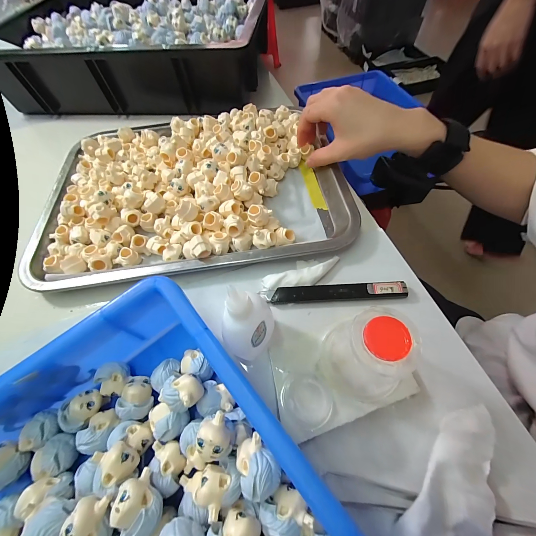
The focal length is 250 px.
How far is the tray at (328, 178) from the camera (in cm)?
29.7
